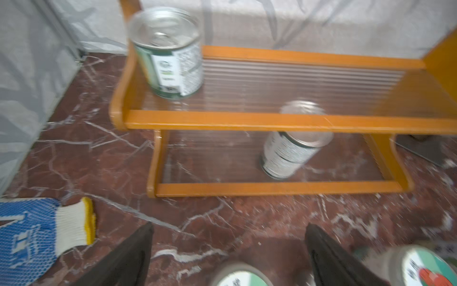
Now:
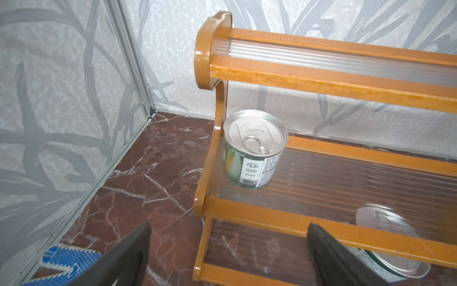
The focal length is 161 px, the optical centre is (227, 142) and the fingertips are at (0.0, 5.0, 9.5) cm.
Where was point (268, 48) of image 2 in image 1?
out of view
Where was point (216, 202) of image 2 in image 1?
[139, 114]
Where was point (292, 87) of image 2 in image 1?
out of view
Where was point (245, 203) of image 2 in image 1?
[170, 111]
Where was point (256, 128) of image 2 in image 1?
[166, 26]
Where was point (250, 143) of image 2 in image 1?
[158, 40]
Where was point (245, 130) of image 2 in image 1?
[154, 28]
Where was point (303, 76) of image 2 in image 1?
out of view
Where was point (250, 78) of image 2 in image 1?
out of view
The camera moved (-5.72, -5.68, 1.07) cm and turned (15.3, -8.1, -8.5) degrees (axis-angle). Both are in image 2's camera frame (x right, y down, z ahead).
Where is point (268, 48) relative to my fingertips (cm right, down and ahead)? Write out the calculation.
In image 1: out of view, so can't triangulate
Estimated depth ~ 15.9 cm
Right of the camera ~ 4.0 cm
Down from the camera ~ -8.7 cm
From the fingertips = (right, down, depth) - fingertips = (4.0, -8.7, 15.9) - (0.0, 5.0, 9.5) = (4.0, -13.7, 6.4) cm
Between the fingers? no
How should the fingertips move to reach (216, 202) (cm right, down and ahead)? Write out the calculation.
In image 1: (139, 114)
Lens distortion: small, but non-square pixels can throw off triangulation
Estimated depth ~ 18.4 cm
Right of the camera ~ -1.3 cm
Down from the camera ~ 6.5 cm
From the fingertips = (right, down, depth) - fingertips = (-1.3, 6.5, 18.4) - (0.0, 5.0, 9.5) = (-1.3, 1.5, 8.9) cm
Between the fingers? no
